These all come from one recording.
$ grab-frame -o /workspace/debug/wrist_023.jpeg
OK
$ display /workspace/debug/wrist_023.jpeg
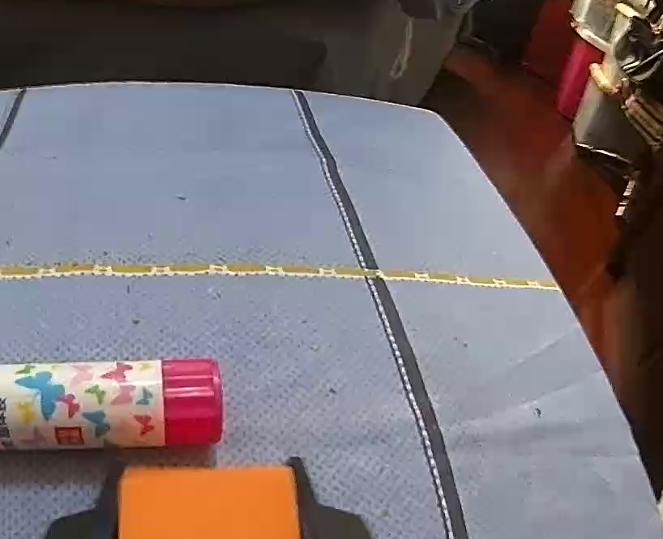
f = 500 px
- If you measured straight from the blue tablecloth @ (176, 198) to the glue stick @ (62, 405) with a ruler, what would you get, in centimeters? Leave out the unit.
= 11.2
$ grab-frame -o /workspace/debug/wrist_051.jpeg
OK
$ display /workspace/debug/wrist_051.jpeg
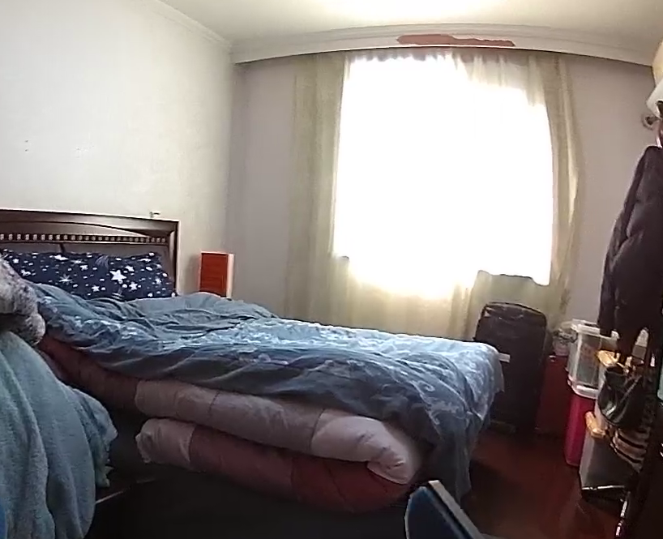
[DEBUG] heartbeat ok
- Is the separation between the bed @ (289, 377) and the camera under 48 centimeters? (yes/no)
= No.
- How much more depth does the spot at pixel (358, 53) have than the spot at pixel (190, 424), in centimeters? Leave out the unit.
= 261.6
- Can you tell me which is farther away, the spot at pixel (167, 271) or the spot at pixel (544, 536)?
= spot at pixel (167, 271)
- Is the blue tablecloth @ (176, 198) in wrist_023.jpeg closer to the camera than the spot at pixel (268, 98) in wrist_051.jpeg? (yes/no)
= Yes.
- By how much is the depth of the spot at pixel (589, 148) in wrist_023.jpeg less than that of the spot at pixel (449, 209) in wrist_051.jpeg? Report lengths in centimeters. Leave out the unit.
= 155.9
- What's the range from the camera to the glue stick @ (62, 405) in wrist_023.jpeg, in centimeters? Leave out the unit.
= 10.2
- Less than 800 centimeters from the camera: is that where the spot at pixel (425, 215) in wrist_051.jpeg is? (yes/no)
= Yes.
